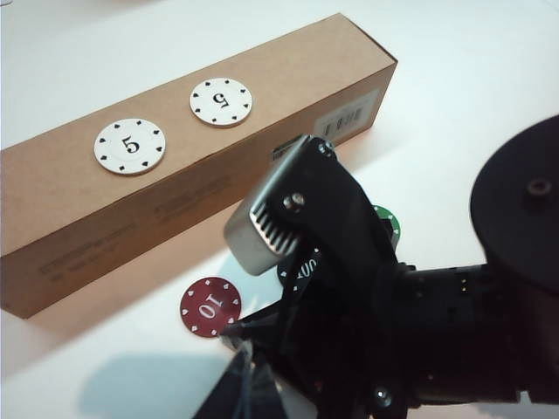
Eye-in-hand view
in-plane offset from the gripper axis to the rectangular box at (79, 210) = left by 9.9 cm, down by 2.1 cm
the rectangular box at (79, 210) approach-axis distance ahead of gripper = 11.5 cm
